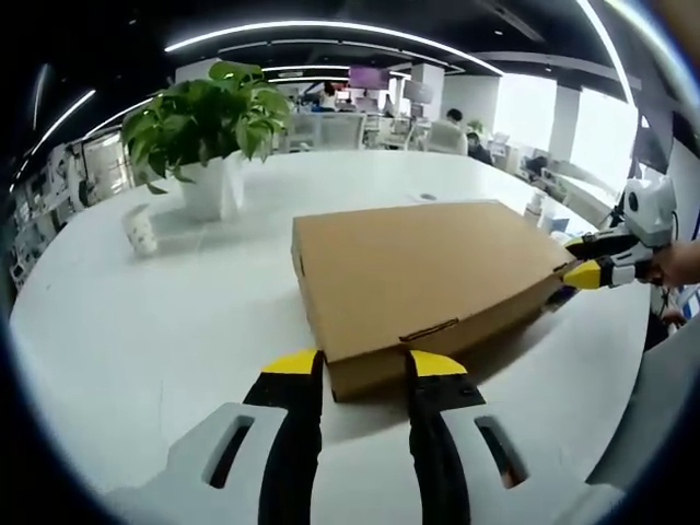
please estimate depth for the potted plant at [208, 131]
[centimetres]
Roughly 28.3 centimetres
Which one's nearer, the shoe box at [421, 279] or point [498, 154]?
The shoe box at [421, 279]
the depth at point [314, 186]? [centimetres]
Roughly 55.9 centimetres
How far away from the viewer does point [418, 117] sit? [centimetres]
Roughly 333.6 centimetres
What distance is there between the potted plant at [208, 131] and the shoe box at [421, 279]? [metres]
Roughly 0.386 metres
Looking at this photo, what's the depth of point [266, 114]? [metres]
Roughly 0.385 metres
